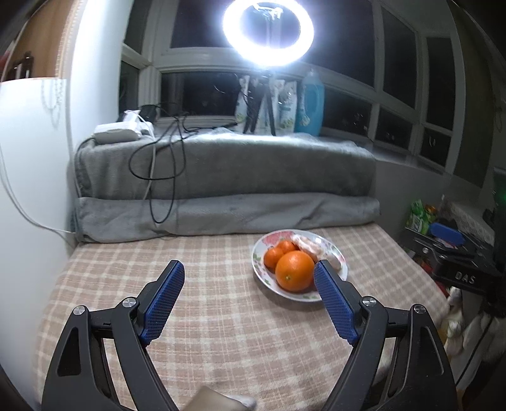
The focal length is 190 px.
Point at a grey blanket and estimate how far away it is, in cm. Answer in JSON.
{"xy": [101, 220], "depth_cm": 35.0}
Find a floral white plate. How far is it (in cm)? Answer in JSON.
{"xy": [269, 240], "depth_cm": 38.2}
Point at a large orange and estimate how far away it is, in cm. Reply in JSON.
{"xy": [296, 266], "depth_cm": 27.2}
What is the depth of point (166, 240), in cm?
39.3
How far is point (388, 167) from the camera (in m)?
0.508
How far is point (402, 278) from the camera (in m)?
0.314
